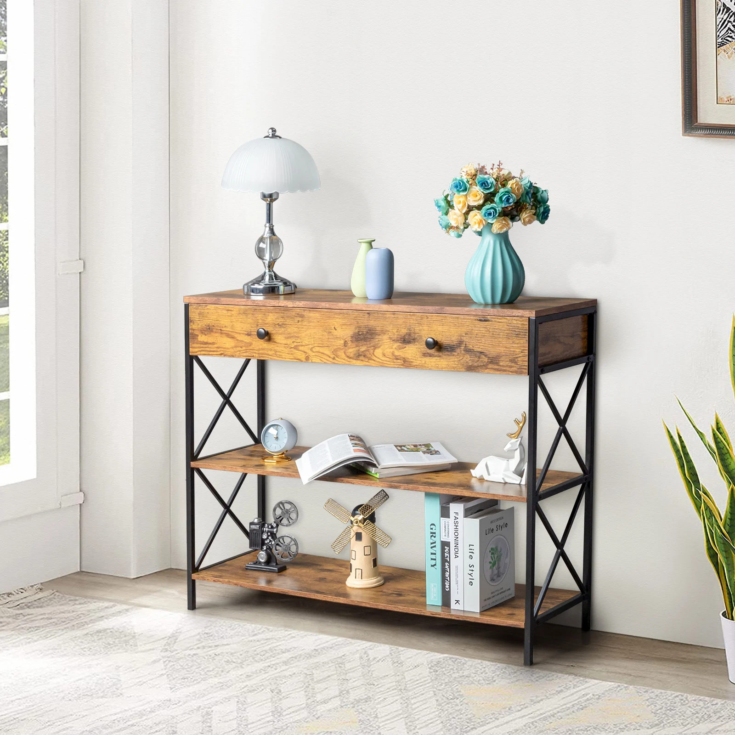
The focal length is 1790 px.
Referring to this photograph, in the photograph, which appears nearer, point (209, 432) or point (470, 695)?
point (470, 695)

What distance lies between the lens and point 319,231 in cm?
580

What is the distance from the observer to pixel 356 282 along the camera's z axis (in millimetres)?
5315

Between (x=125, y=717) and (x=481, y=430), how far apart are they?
5.39ft

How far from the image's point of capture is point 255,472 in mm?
5382

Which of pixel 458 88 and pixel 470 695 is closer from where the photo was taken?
pixel 470 695

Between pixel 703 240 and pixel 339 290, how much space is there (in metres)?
1.33

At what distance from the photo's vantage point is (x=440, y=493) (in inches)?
194

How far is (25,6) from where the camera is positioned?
5.75 metres

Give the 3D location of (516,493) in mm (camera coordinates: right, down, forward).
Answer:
(400, 338, 4800)

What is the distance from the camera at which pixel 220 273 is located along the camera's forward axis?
240 inches

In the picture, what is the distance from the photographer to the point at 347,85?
563 cm

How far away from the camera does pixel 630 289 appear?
507 centimetres

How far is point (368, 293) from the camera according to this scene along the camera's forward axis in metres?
5.19

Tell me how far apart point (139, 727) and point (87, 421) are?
2.17m

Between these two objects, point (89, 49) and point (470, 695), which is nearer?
point (470, 695)

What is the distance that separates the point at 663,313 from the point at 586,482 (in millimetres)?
537

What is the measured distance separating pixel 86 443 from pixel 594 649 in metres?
2.07

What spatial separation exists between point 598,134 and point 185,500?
206 cm

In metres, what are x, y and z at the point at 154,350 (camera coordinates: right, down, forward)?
(-0.73, -0.06, 6.15)

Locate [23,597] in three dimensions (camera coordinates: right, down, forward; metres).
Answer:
(-1.10, 0.74, 5.71)
